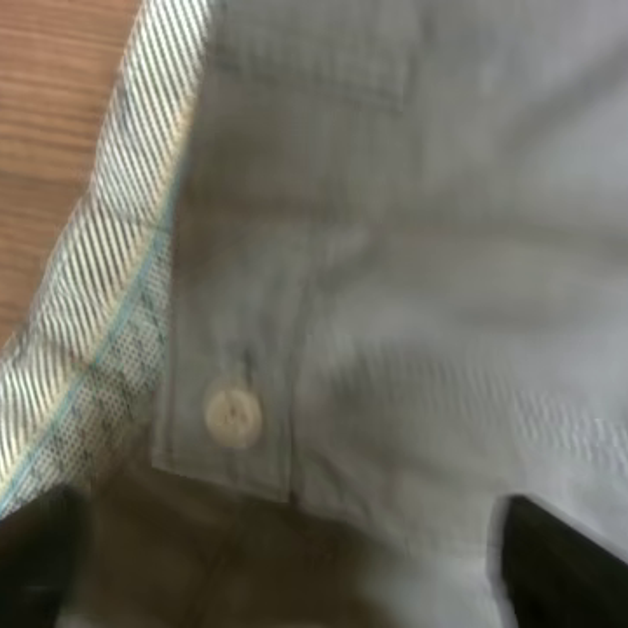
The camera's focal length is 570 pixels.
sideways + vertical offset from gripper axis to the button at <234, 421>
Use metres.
To line the gripper up with the button at <234, 421> in its own frame, it should move 0.015 m left and 0.023 m down.
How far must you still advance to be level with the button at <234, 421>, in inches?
That'd be 2.3 in.
